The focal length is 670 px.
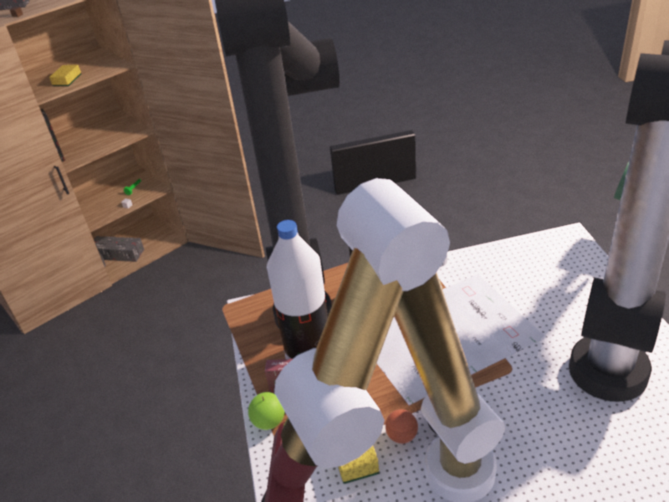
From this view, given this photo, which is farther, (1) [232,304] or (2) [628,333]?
(1) [232,304]

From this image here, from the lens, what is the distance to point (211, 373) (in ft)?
7.886

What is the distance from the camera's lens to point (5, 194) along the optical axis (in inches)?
92.90

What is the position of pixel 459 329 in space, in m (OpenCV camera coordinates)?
(0.237, 0.148, 1.278)

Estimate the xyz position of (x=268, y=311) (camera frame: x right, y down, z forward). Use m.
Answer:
(-0.133, 0.123, 1.365)

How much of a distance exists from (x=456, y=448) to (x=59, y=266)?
212.0 centimetres

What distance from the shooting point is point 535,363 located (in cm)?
119.9

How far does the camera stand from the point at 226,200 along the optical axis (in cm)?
274.6

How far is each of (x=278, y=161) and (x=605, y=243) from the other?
2.041 meters

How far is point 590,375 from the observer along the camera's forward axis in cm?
112.4

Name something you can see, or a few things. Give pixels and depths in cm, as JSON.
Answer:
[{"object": "ball", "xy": [401, 426], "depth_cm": 106.5}, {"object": "bottle", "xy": [297, 291], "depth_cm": 109.1}]

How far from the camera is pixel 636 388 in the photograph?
110.0 cm

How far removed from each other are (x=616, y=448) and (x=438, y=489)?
29.4 centimetres

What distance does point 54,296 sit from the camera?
105.05 inches

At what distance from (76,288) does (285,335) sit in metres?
1.816

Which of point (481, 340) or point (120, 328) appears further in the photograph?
point (120, 328)

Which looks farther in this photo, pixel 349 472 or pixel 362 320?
pixel 349 472

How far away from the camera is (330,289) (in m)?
1.398
